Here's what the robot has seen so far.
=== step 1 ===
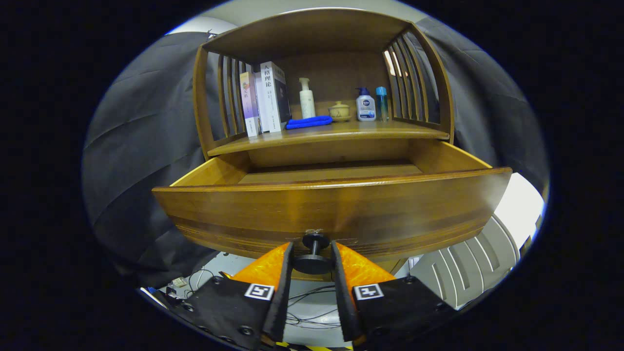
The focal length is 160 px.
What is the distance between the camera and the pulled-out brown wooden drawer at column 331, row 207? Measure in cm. 13.9 centimetres
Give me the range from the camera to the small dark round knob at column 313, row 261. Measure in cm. 11.7 centimetres
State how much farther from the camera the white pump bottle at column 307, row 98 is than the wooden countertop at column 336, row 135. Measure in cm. 17.7 centimetres
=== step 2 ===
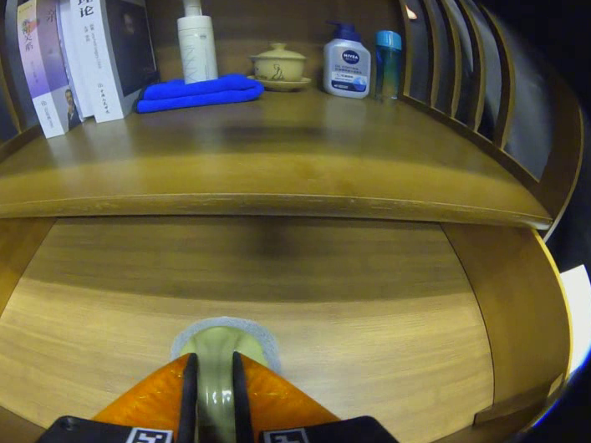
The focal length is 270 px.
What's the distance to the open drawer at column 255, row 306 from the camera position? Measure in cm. 20.1 centimetres
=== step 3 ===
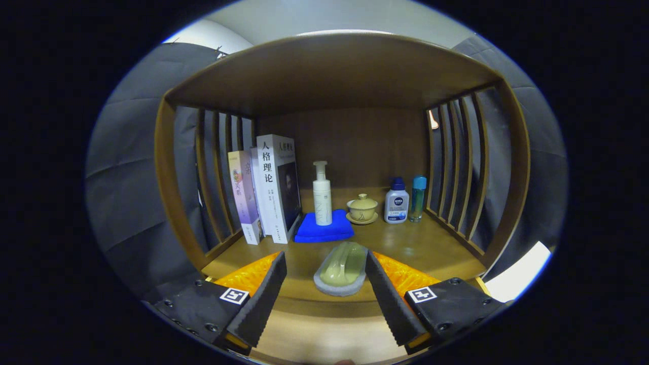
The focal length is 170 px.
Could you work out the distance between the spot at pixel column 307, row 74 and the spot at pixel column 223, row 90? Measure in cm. 14.6 centimetres
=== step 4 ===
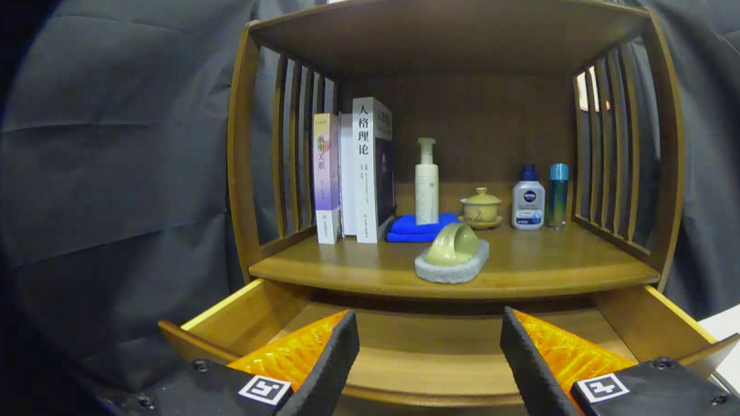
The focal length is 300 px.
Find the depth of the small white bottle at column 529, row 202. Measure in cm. 48.4 centimetres
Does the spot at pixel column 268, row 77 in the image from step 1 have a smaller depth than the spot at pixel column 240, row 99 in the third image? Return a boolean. False
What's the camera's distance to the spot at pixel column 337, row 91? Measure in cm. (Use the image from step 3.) 28.7 centimetres
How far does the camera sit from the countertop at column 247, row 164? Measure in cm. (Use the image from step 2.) 14.3 centimetres
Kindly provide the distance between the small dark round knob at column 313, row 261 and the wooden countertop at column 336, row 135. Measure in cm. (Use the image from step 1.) 22.4 centimetres
